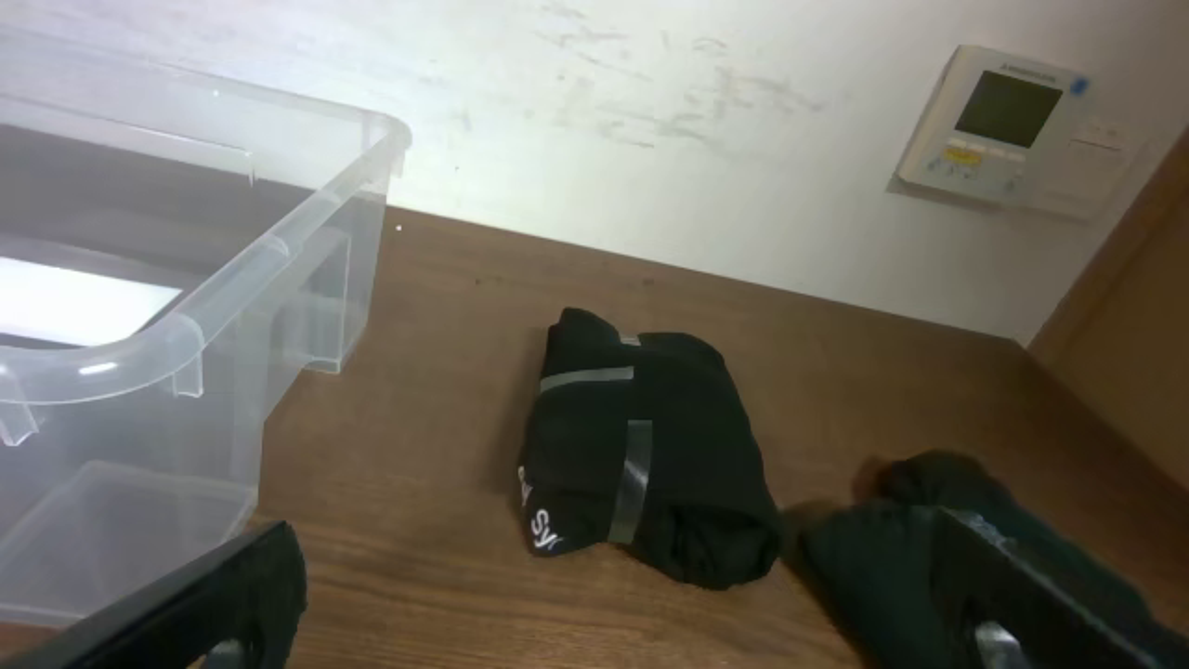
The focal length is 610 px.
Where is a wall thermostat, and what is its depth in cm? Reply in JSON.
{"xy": [996, 127], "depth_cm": 55.4}
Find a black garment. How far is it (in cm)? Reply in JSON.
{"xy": [708, 530], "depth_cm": 28.6}
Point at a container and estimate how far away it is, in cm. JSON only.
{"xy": [195, 183], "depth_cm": 39.1}
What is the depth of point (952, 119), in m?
0.55
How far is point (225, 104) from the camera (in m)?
0.36
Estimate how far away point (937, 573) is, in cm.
8.4
